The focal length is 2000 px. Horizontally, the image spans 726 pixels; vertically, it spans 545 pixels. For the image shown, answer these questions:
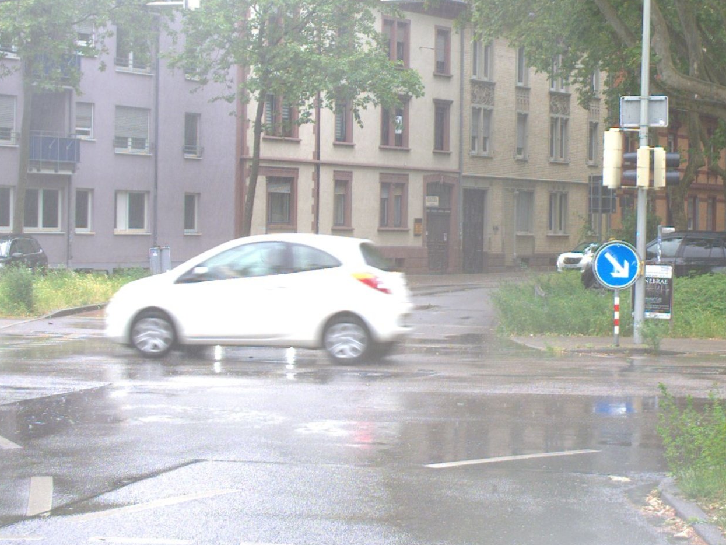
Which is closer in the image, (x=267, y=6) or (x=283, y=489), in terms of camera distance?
(x=283, y=489)

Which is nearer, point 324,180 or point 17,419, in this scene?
point 17,419

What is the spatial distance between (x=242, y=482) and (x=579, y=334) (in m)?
21.2

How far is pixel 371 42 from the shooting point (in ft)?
218

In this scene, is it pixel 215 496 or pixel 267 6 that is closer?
pixel 215 496

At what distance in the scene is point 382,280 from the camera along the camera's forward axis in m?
22.6

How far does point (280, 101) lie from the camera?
66943mm

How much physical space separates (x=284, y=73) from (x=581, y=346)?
132 ft

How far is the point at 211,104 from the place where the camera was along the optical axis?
70.8m

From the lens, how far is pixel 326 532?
9.82 metres

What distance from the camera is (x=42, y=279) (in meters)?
35.3

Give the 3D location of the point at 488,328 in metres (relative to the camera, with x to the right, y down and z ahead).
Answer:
(2.15, 0.95, 34.02)

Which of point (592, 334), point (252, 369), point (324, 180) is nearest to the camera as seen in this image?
point (252, 369)

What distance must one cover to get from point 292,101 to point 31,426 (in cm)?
4576

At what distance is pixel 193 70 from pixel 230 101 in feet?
7.95

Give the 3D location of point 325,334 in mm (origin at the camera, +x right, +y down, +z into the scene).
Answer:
(-432, 701, 22755)

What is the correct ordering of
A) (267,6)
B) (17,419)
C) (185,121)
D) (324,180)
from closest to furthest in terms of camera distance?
(17,419) → (267,6) → (185,121) → (324,180)

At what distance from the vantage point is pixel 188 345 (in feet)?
76.1

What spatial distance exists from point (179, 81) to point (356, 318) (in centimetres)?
4750

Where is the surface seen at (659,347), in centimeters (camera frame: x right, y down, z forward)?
(405, 102, 2732)

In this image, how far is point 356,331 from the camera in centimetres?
2268

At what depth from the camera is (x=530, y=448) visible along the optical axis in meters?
27.6

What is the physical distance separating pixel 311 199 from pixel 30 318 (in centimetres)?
4302
